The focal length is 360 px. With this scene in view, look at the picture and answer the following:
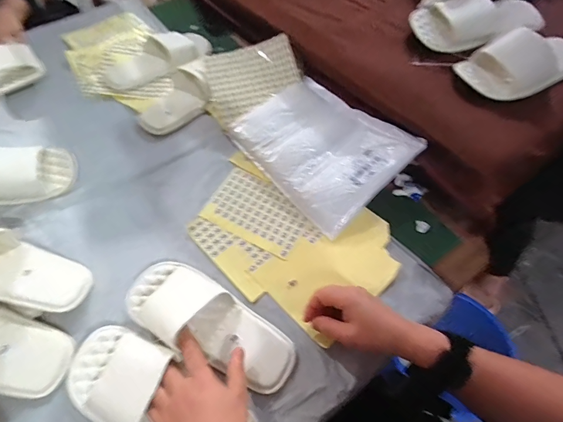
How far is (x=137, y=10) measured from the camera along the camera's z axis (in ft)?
2.740

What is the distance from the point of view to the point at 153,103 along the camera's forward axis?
0.671 meters

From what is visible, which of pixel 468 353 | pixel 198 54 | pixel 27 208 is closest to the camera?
pixel 468 353

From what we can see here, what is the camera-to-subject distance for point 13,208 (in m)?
0.543

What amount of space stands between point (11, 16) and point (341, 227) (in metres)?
0.874

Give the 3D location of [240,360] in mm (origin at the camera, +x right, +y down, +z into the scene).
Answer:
(-49, 176, 418)

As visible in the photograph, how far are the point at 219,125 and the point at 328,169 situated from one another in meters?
0.213

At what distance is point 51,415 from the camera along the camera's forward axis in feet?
1.335

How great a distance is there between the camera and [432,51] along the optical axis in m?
0.625

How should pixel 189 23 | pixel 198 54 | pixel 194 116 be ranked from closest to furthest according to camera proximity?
pixel 194 116 → pixel 198 54 → pixel 189 23

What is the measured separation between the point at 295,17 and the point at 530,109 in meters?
0.439

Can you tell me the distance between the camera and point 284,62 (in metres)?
0.683

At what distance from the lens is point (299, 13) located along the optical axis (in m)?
0.688

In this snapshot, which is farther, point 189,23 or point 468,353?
point 189,23

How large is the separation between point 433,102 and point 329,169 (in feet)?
0.711

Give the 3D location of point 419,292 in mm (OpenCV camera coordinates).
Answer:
(197, 116, 520)

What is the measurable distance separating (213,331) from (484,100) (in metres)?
0.535

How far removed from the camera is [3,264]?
453 millimetres

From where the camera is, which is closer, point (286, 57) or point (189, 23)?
point (286, 57)

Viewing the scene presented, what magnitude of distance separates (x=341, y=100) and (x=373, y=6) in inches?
8.33

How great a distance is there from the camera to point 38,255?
48.1 centimetres

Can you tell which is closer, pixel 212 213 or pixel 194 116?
pixel 212 213

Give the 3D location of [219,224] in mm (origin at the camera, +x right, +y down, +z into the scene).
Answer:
(-98, 21, 555)
